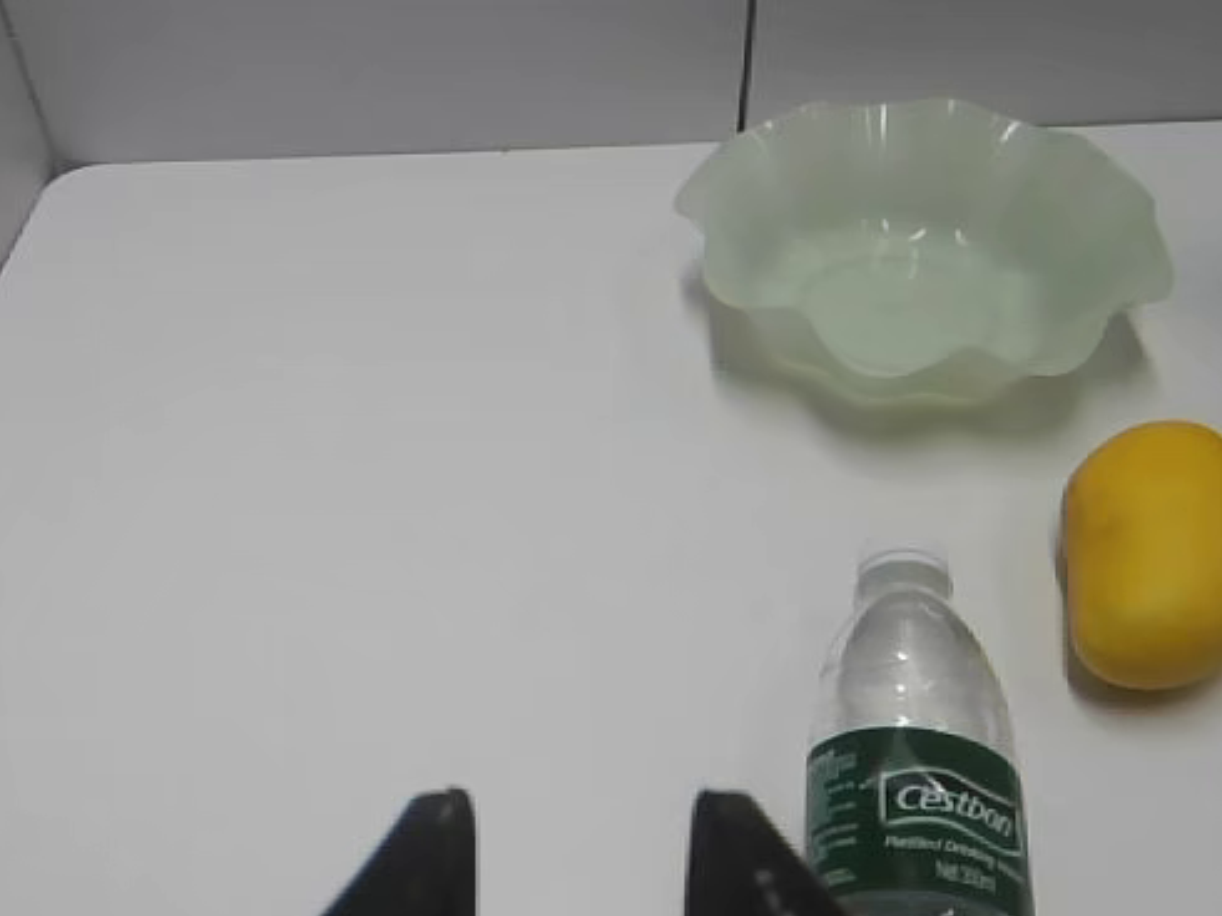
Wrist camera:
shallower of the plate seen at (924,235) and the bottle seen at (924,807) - the bottle
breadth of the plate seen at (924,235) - 19 centimetres
